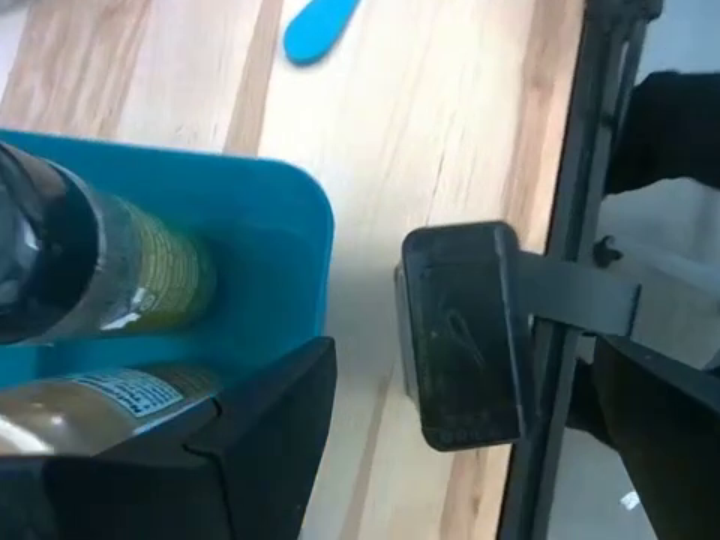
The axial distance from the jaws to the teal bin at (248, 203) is 0.073 meters.
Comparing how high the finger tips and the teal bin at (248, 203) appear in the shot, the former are lower.
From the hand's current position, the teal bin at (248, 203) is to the left.
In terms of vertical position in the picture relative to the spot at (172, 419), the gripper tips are further up.
